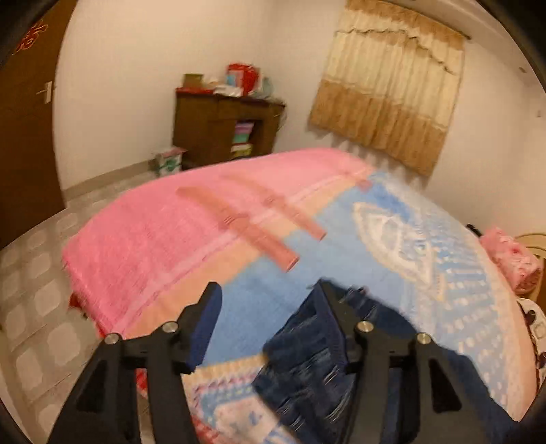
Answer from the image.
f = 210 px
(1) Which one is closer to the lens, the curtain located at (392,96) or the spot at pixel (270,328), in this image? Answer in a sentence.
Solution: Of the curtain located at (392,96) and the spot at pixel (270,328), the lower depth value goes to the spot at pixel (270,328).
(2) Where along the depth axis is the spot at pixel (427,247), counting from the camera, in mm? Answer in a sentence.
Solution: The spot at pixel (427,247) appears at a camera distance of 517 millimetres.
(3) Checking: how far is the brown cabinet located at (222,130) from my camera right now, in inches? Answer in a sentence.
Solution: The brown cabinet located at (222,130) appears at a camera distance of 64.2 inches.
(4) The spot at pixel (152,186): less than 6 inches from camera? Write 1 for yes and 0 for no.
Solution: 0
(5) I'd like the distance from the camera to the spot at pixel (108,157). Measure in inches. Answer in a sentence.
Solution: Relative to the camera, the spot at pixel (108,157) sits at a depth of 52.8 inches.
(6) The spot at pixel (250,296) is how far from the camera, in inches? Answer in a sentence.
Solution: Looking through the camera, the spot at pixel (250,296) is about 10.5 inches away.
